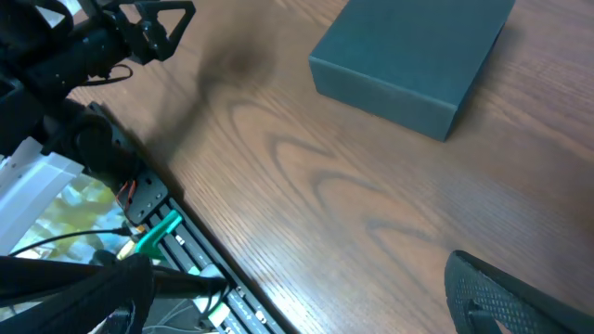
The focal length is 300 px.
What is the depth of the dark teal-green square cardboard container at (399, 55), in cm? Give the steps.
Physical size ≈ 19.6 cm
Opposite edges: (339, 16), (478, 71)
Size in pixels = √((478 − 339)² + (71 − 16)²) = 149 px
Depth = focal length × physical size / size in pixels = 300 × 19.6 / 149 = 39.5 cm
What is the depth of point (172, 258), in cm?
41.2
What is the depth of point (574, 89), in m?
0.390
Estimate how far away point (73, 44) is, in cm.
33.0
